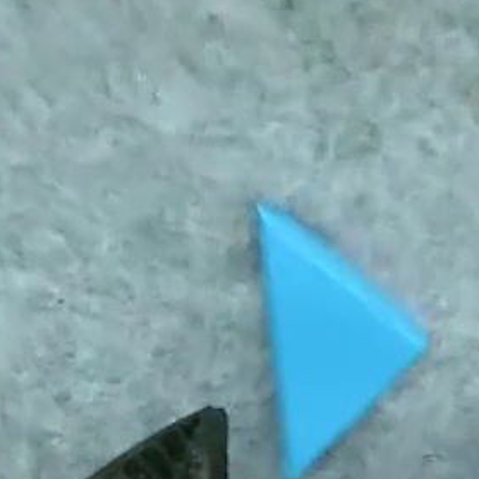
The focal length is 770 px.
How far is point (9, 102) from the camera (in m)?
0.12
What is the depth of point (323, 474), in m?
0.14
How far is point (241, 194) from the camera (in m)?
0.12
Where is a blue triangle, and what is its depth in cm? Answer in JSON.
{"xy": [344, 340], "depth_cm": 12.0}
